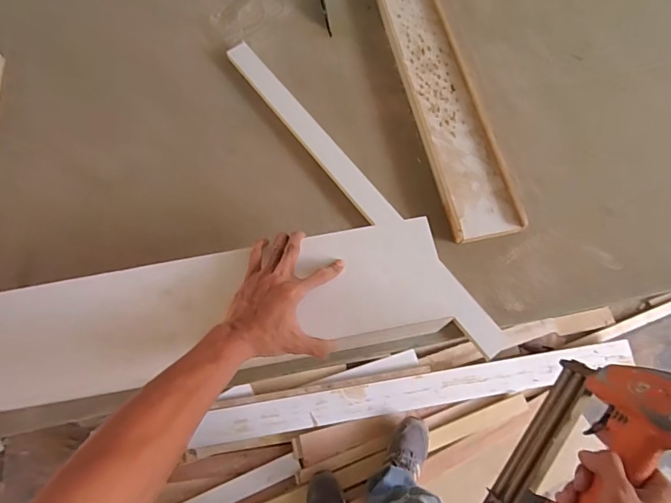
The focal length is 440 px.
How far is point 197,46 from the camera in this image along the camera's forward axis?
0.871 m

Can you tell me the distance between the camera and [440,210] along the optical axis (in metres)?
0.724

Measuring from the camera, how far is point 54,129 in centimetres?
81.3

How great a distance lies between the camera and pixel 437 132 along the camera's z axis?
2.475 feet

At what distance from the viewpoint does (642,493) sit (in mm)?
392

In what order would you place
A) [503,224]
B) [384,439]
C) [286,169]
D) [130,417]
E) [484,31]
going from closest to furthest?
[130,417], [503,224], [286,169], [484,31], [384,439]

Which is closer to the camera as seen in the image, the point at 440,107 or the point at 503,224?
the point at 503,224

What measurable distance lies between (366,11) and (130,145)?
0.538 m

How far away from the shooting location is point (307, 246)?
0.577 m

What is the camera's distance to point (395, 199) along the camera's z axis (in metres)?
0.728

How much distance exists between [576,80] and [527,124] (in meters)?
0.134

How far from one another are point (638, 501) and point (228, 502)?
117.5 cm

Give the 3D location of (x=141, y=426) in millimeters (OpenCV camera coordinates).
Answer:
(-148, 134, 340)

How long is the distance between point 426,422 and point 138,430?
3.553 ft

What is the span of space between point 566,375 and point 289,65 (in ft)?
2.287

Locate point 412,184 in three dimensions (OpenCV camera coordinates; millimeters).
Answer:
(132, -115, 741)

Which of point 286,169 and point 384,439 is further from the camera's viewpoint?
point 384,439

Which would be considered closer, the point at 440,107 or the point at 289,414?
the point at 440,107

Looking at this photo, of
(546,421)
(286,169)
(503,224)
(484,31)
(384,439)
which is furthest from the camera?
(384,439)

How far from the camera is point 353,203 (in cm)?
72.6

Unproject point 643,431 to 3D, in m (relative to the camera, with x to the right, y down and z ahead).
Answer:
(0.293, 0.170, 0.414)

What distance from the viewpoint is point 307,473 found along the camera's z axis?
1.249 metres

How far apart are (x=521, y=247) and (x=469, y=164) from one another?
160 mm
